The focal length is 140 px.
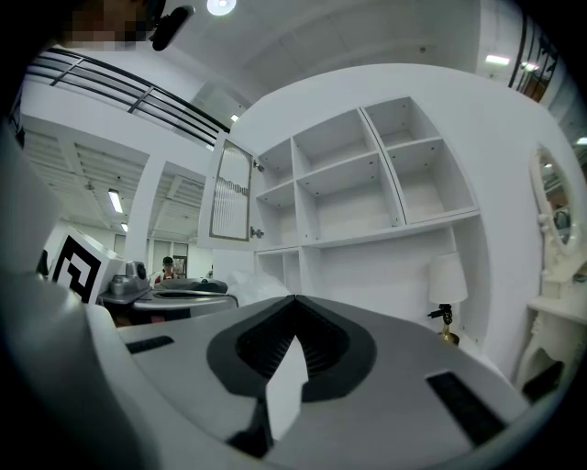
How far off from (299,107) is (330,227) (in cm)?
130.4

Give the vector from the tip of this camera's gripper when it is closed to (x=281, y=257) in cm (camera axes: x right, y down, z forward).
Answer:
(-9.1, 11.6, 78.5)

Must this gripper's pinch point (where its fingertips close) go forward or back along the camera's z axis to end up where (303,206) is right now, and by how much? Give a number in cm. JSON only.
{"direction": "forward", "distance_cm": 56.9}

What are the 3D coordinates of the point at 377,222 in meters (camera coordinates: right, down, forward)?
(0.416, -0.046, 0.651)

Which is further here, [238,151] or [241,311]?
[238,151]

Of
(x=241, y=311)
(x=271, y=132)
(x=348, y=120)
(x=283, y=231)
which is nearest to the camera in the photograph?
(x=241, y=311)

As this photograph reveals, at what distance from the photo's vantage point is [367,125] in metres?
0.497

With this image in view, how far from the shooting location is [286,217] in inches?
37.58

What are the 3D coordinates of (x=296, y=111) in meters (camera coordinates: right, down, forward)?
(0.006, -1.219, 1.151)

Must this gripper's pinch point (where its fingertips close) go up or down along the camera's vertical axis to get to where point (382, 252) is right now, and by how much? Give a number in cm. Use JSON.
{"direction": "down", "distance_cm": 5.3}

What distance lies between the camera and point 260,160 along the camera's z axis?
880 mm

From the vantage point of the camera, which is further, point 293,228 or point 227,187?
point 293,228

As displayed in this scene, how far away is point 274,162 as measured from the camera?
951 mm

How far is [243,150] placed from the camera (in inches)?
30.11

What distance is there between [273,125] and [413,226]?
5.347 feet

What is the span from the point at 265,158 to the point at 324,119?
46.6cm

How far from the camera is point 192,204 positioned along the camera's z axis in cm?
266.2

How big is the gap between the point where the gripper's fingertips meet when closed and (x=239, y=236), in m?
0.614

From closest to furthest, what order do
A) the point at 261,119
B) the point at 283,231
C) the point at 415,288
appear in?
the point at 415,288 < the point at 283,231 < the point at 261,119

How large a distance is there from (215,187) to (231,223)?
0.186m

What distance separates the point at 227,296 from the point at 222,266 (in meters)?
1.537

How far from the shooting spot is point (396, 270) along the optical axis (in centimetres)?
57.4

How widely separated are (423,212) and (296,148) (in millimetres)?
766

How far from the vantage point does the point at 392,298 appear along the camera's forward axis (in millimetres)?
561

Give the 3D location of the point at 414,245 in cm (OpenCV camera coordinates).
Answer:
(56.4, 6.7, 54.6)

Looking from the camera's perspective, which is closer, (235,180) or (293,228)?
(235,180)

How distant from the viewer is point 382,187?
2.039 feet
